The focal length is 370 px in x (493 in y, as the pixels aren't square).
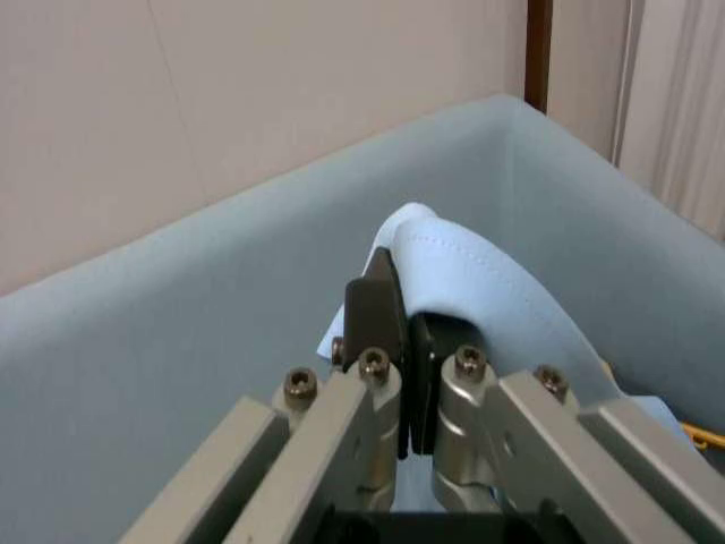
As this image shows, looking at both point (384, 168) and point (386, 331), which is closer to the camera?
point (386, 331)

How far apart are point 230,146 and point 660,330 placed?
0.709 m

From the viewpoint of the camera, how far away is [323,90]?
0.666m

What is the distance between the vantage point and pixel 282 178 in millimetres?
641

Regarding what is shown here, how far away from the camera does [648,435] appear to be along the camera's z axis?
0.235 ft

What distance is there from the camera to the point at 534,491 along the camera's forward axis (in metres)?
0.075

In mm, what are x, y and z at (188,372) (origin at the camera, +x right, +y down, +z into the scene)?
(-267, 115, 571)

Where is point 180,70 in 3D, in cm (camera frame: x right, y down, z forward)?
(-27.8, -23.6, 56.6)

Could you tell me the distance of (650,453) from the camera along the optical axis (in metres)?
0.069

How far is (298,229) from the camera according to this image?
601 mm

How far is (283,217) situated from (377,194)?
6.58 inches

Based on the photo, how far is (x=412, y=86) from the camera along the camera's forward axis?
0.741 metres

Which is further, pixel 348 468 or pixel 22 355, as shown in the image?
pixel 22 355

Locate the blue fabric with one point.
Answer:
(476, 289)

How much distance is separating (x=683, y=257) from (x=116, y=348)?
800 millimetres

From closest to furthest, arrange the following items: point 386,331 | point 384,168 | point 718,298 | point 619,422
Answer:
point 619,422, point 386,331, point 718,298, point 384,168

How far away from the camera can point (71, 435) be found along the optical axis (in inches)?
20.33

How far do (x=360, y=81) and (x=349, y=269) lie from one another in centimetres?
26.9
